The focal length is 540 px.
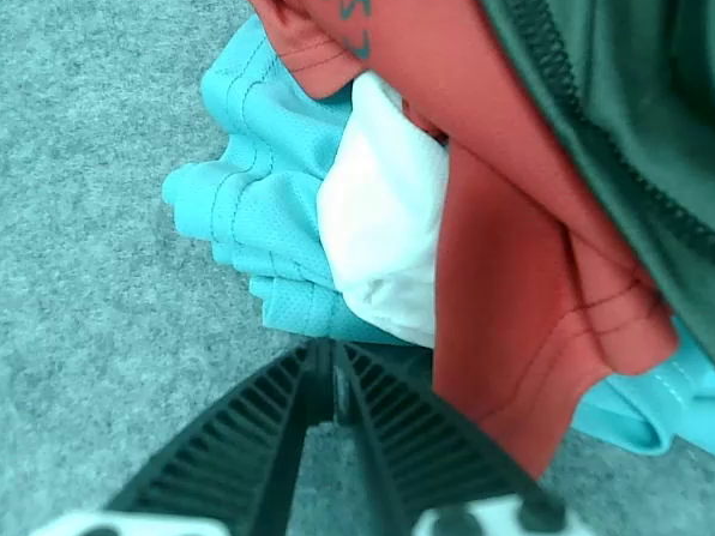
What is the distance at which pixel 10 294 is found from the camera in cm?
16.6

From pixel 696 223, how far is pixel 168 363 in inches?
5.41

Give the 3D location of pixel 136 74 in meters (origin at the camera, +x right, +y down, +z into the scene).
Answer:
(-0.082, -0.072, 0.202)

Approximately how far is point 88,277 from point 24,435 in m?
0.048

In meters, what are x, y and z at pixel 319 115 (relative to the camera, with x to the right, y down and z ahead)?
(-0.012, -0.048, 0.171)

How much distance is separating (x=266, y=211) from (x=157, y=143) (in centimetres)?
6.5

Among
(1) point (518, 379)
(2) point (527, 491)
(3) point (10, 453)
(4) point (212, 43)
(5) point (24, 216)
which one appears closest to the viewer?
(2) point (527, 491)

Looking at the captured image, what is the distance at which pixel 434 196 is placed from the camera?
0.125 m

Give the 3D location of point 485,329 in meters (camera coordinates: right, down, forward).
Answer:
(0.028, 0.014, 0.120)

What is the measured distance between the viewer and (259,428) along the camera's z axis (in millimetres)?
99

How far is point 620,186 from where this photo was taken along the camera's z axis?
0.100 metres

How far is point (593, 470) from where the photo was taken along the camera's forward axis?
0.155 metres

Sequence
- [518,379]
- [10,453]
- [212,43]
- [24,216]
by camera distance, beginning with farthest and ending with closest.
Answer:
[212,43] → [24,216] → [10,453] → [518,379]

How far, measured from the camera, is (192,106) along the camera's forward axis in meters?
0.197

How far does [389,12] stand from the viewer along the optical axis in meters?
0.112

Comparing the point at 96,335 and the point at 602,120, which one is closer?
the point at 602,120

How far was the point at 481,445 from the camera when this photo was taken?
0.092 metres

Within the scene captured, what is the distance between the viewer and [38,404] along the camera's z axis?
154 millimetres

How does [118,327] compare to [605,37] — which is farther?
[118,327]

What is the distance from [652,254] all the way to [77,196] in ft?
0.554

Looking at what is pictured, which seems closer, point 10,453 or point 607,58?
point 607,58

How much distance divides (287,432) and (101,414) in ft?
0.261

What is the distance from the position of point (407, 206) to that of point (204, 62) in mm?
122
